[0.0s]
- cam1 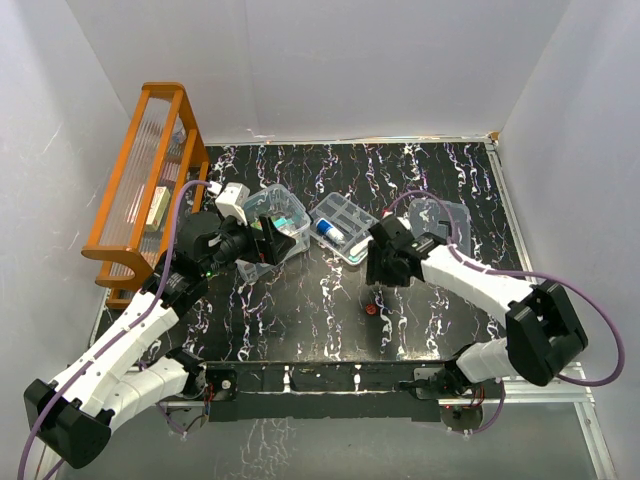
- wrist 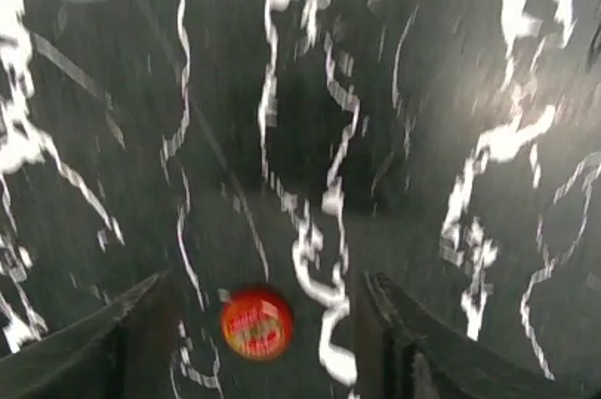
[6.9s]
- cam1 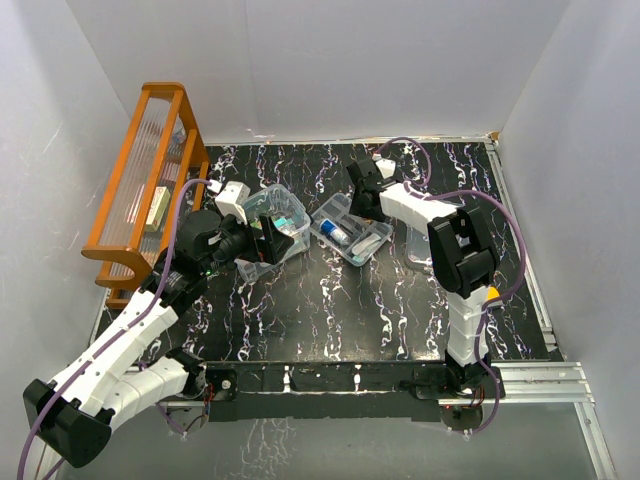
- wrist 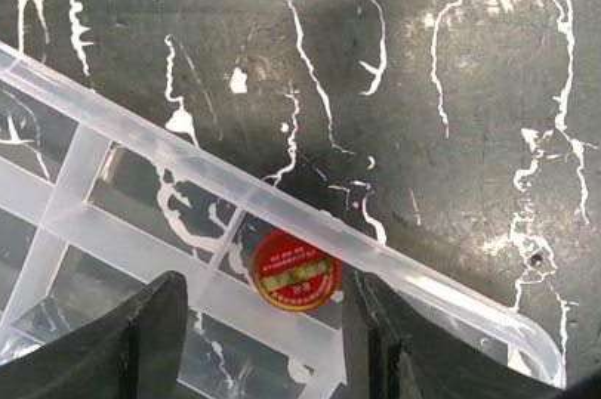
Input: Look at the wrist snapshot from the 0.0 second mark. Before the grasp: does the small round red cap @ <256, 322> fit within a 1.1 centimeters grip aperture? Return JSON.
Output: {"value": false}
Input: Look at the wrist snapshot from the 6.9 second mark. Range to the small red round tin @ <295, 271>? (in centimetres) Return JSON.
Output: {"value_cm": 16.9}
